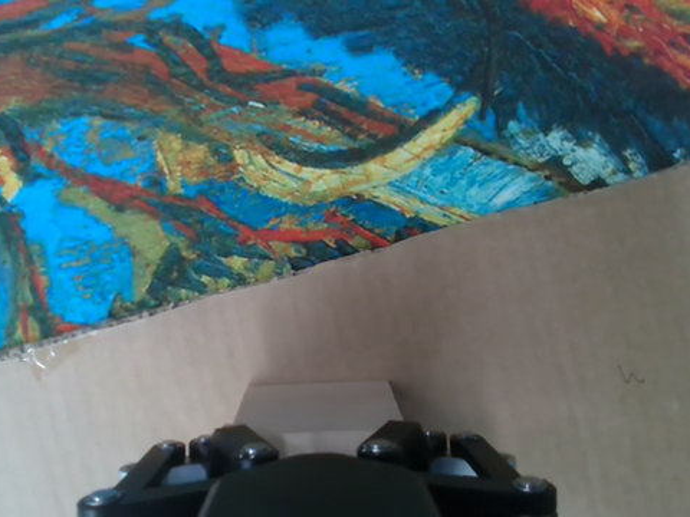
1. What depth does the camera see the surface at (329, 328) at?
27.1 cm
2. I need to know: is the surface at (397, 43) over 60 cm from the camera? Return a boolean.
false
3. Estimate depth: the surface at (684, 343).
27.9 cm
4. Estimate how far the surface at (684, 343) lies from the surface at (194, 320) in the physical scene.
20.6 cm
